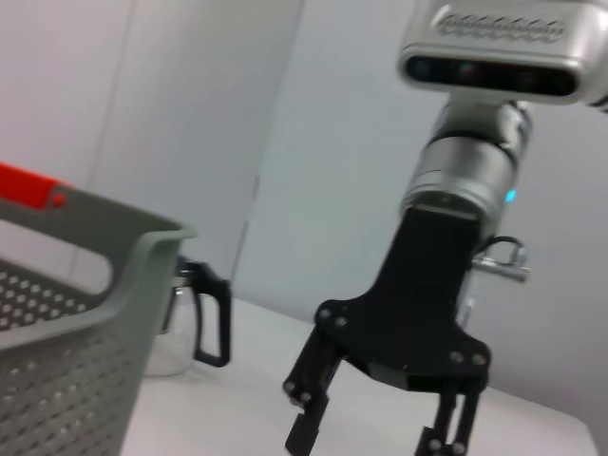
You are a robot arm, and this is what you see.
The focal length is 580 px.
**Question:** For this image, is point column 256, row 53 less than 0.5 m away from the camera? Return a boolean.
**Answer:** False

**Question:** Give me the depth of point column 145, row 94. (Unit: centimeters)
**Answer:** 65.1 cm

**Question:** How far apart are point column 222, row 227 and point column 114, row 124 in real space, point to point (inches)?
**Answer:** 12.3 in

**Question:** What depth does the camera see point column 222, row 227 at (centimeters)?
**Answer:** 90.4 cm

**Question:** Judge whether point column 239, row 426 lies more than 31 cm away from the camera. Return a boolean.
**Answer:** True

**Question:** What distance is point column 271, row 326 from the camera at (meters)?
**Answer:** 0.853 m

